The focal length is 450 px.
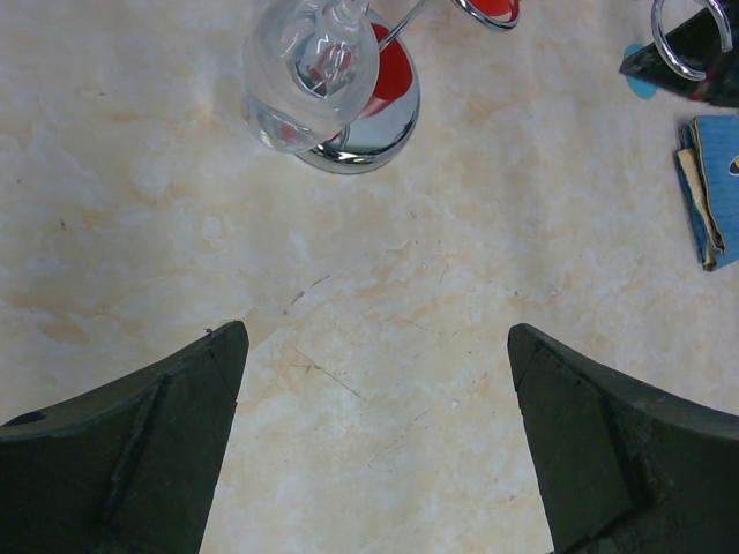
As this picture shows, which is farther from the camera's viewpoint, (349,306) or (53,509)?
(349,306)

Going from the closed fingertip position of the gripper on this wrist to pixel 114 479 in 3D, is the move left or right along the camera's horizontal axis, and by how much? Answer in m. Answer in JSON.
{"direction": "left", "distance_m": 0.046}

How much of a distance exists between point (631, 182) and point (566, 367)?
556 millimetres

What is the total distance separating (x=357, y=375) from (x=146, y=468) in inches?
11.28

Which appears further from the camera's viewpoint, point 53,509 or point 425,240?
point 425,240

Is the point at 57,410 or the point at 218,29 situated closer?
the point at 57,410

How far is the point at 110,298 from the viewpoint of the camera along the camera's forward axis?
291 mm

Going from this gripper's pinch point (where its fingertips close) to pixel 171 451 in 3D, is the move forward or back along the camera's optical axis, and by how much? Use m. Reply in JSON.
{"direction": "back", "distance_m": 0.052}

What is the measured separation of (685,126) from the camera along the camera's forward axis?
63.2 cm

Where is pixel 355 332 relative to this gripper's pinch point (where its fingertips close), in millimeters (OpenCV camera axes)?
(-18, 26, 222)

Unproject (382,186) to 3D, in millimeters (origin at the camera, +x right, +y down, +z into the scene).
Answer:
(6, -80, 394)

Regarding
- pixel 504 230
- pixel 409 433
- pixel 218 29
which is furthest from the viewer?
pixel 504 230

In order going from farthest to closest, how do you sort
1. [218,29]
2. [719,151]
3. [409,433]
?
[719,151], [409,433], [218,29]

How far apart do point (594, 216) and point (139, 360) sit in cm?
48.8

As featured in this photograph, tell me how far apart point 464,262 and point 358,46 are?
0.248m

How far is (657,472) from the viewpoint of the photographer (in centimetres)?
7.0

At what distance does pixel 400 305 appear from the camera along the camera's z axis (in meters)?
0.393

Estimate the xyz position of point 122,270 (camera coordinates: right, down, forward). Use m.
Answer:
(-0.167, -0.005, 0.296)

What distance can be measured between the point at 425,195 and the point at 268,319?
182 millimetres

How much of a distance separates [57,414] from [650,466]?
0.100 metres

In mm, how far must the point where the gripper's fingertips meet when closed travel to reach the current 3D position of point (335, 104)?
148

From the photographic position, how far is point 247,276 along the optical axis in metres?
0.334

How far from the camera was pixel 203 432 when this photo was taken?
0.376 feet

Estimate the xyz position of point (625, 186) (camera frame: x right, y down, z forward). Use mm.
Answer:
(311, -114, 557)

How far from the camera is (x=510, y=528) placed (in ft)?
1.414

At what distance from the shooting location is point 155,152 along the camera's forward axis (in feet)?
1.020

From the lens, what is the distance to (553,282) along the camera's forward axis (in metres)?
0.484
